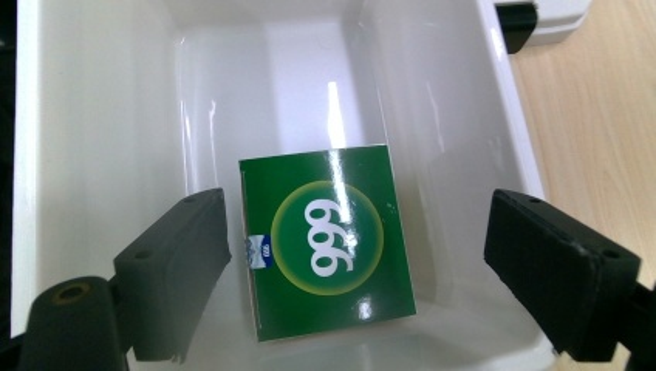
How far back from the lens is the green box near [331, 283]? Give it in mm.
159 mm.

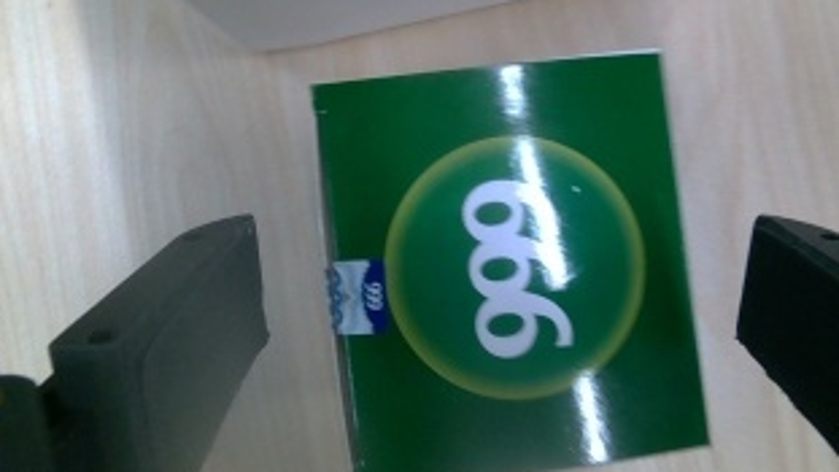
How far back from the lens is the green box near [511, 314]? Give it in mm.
121 mm.

